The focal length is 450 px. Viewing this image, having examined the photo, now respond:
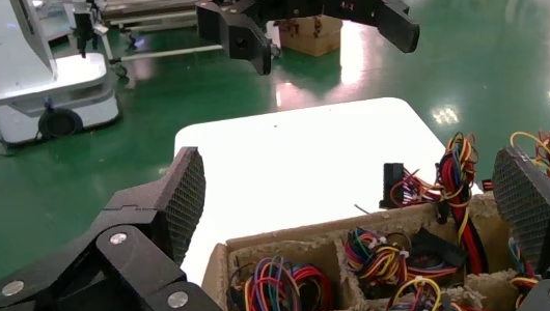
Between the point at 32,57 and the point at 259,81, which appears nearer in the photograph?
the point at 32,57

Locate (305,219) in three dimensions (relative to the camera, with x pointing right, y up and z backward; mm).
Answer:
(57, -114, -820)

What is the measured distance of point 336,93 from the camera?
105.52 inches

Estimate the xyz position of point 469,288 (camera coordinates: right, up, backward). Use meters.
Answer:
(0.161, -0.110, -0.364)

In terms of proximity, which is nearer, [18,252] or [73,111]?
[18,252]

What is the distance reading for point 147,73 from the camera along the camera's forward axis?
10.267ft

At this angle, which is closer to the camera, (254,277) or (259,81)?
(254,277)

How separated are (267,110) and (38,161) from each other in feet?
3.883

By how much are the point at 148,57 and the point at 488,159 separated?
2.341m

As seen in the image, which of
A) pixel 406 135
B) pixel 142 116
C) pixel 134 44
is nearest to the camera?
pixel 406 135

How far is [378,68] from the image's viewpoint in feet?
9.481

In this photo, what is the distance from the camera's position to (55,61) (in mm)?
2474

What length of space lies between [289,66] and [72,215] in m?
1.640

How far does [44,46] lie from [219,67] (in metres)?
1.090

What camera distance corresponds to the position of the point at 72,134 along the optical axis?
8.357 feet

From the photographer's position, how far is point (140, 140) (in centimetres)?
245.2

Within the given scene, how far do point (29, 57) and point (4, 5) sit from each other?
0.857 feet

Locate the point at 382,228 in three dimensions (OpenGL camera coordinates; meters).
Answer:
(0.102, -0.069, -0.422)

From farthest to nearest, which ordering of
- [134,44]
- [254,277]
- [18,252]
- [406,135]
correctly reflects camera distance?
1. [134,44]
2. [18,252]
3. [406,135]
4. [254,277]

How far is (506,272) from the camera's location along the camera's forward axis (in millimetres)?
376

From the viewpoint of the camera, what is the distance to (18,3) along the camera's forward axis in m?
2.112

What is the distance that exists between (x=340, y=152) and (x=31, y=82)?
6.334ft

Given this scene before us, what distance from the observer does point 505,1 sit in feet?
12.335
